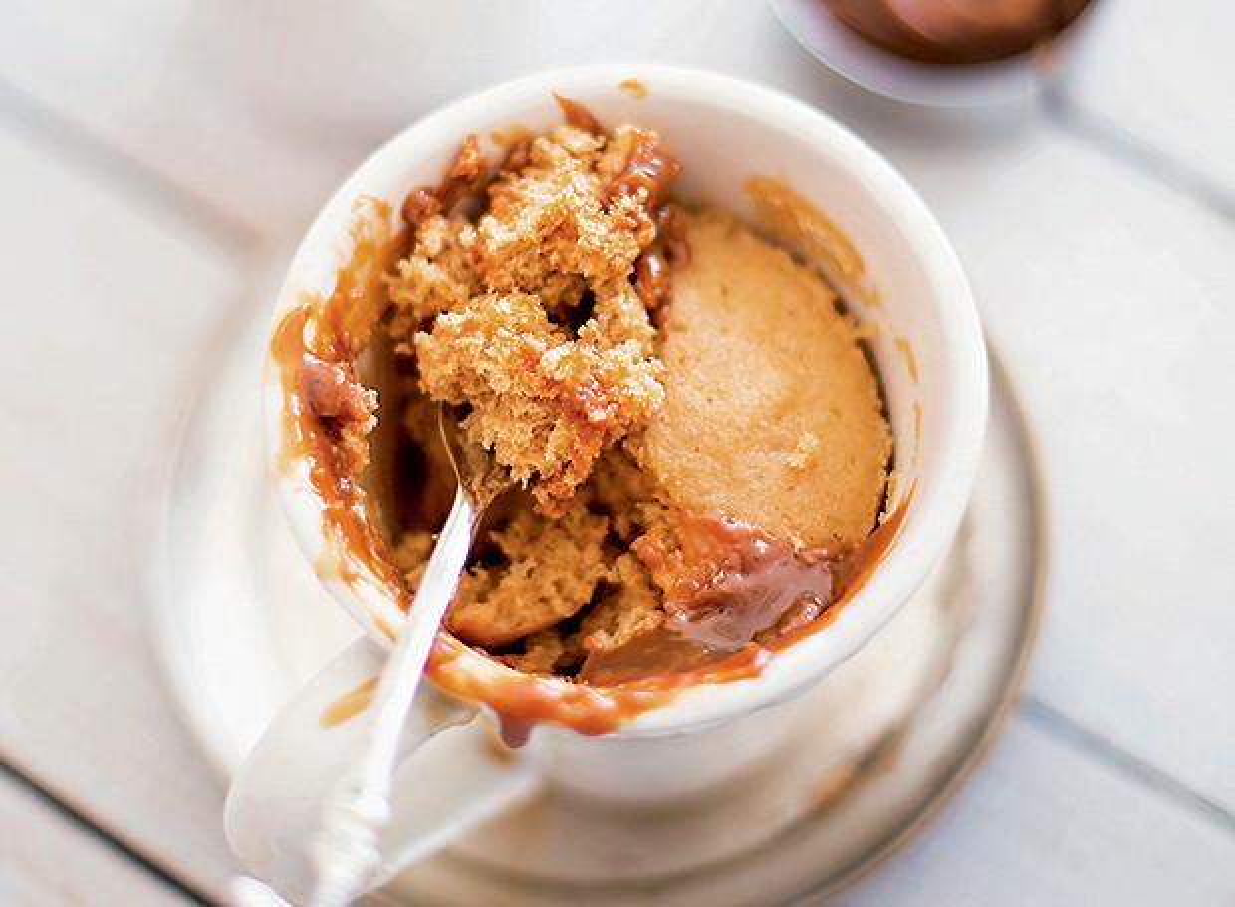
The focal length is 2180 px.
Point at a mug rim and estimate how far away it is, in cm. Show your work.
Pixel: (929, 501)
Opposite edges: (289, 274), (971, 483)
Size in the image = √((971 - 289)² + (483 - 274)²) = 713 px
Physical size ≈ 8.3 cm
Depth = focal length × physical size / size in the image = 2180 × 8.3 / 713 = 25.4 cm
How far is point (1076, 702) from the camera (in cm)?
30.3
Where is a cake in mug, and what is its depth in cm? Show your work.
Pixel: (610, 411)
Opposite edges: (401, 214), (831, 603)
Size in the image = √((831 - 401)² + (603 - 214)²) = 580 px
Physical size ≈ 7.2 cm
Depth = focal length × physical size / size in the image = 2180 × 7.2 / 580 = 27.1 cm
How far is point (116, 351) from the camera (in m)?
0.32
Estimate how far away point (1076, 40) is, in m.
0.34
